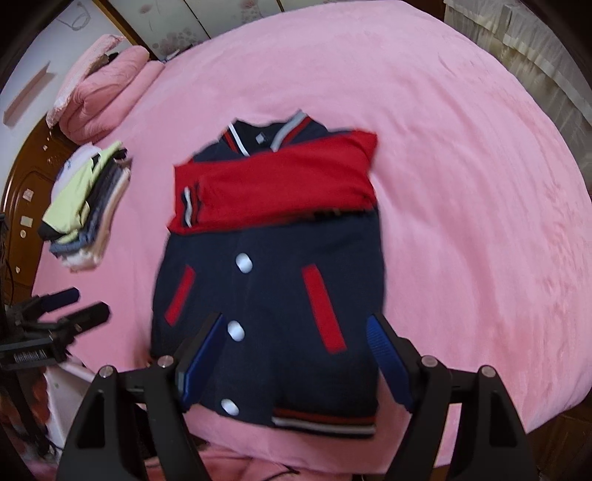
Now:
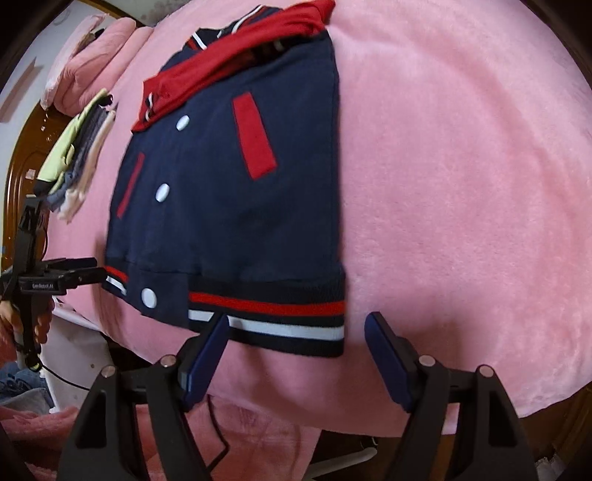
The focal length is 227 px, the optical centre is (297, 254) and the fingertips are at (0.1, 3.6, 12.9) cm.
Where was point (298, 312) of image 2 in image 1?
[347, 421]
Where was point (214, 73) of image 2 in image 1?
[272, 217]
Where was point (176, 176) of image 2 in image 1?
[250, 325]
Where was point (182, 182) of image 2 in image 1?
[260, 336]
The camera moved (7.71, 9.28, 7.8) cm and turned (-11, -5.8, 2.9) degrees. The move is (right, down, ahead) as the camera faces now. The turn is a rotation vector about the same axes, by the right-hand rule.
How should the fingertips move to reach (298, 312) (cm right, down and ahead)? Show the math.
Match in image 1: (347, 421)
Lens distortion: too large to triangulate
Estimated depth ≈ 10.9 cm
Right of the camera = (x - centre x) × depth / focal length = (298 - 297) × 10.9 / 227 = 0.0 cm
Down from the camera = (y - centre y) × depth / focal length = (312 - 254) × 10.9 / 227 = 2.8 cm
Offset = (right, down, depth) - fingertips = (0.0, 2.8, 10.9) - (0.1, 3.6, 12.9) = (-0.1, -0.8, -2.0) cm
Would closing now pinch that exact spot? maybe
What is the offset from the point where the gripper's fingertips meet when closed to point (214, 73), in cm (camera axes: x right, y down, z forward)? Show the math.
Match in image 1: (272, 217)
Lens distortion: too large to triangulate
Estimated depth ≈ 16.4 cm
Right of the camera ≈ -8.4 cm
Down from the camera ≈ -18.3 cm
Offset = (right, down, depth) - fingertips = (-8.4, -18.3, 16.4) - (0.1, 3.6, 12.9) = (-8.5, -21.9, 3.5) cm
Would closing now pinch that exact spot? no
